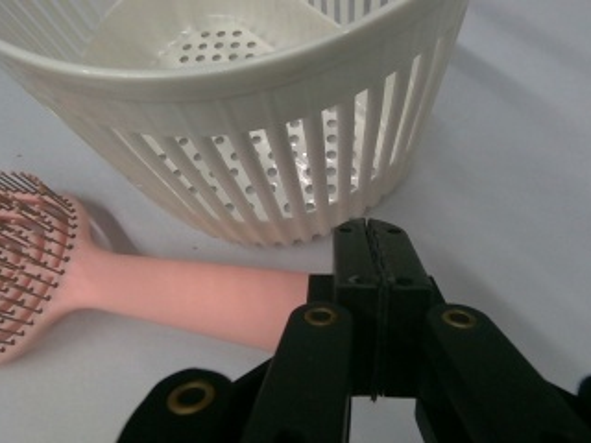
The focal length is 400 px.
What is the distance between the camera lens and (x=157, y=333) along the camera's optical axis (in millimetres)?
157

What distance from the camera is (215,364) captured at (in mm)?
149

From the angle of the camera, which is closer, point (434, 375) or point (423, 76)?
point (434, 375)

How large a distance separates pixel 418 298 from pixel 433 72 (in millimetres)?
63

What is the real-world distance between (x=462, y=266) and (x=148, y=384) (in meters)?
0.125

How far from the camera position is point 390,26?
0.073 metres

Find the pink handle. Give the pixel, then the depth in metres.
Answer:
(192, 296), 0.135 metres

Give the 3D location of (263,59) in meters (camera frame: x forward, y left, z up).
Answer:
(0.070, 0.005, 0.028)

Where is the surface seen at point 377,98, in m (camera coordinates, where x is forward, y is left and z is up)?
(0.091, -0.019, 0.028)

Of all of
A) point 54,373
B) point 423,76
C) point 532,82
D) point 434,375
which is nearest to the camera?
point 434,375

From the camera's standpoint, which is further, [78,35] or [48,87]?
[78,35]

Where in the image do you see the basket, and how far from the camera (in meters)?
(241,111), 0.080 meters

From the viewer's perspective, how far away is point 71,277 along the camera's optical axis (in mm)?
147

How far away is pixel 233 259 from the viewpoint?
164 millimetres

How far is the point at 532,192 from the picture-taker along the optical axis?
159 mm

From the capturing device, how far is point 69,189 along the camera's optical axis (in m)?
0.188

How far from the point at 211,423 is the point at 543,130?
0.182 metres

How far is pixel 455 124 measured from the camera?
0.579 ft
